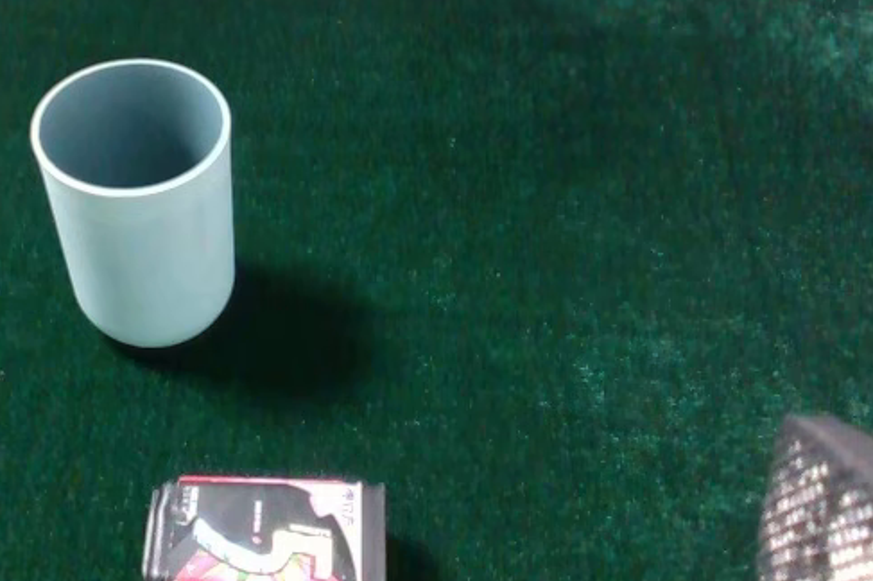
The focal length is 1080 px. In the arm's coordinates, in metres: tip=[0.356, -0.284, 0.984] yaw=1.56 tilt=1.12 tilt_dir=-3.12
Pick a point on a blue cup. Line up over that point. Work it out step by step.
Blue cup: pixel (135, 196)
Going straight down, the gripper lands: below the image
Offset right in the image ~ -0.073 m
Offset up in the image ~ 0.199 m
Image right, in the arm's axes = (cos(yaw), sin(yaw)) = (cos(1.56), sin(1.56)) = (0.011, 1.000)
Image up, in the arm's axes = (-sin(yaw), cos(yaw)) = (-1.000, 0.011)
Move = offset right * image right + offset up * image up = -0.073 * (0.011, 1.000) + 0.199 * (-1.000, 0.011) = (-0.200, -0.071) m
Target = tip + move = (0.356, -0.284) + (-0.200, -0.071) = (0.156, -0.355) m
Length of the move = sqrt((-0.200)**2 + (-0.071)**2) = 0.212 m
Already lined up (within 0.02 m)? 0.212 >= 0.02, so no
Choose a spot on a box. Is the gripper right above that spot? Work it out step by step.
Box: pixel (266, 556)
Going straight down, the gripper lands: below the image
Offset right in the image ~ -0.033 m
Offset up in the image ~ 0.098 m
Image right, in the arm's axes = (cos(yaw), sin(yaw)) = (cos(1.56), sin(1.56)) = (0.011, 1.000)
Image up, in the arm's axes = (-sin(yaw), cos(yaw)) = (-1.000, 0.011)
Move = offset right * image right + offset up * image up = -0.033 * (0.011, 1.000) + 0.098 * (-1.000, 0.011) = (-0.098, -0.032) m
Target = tip + move = (0.356, -0.284) + (-0.098, -0.032) = (0.258, -0.316) m
Length of the move = sqrt((-0.098)**2 + (-0.032)**2) = 0.103 m
Lined up (within 0.02 m)? 0.103 >= 0.02, so no
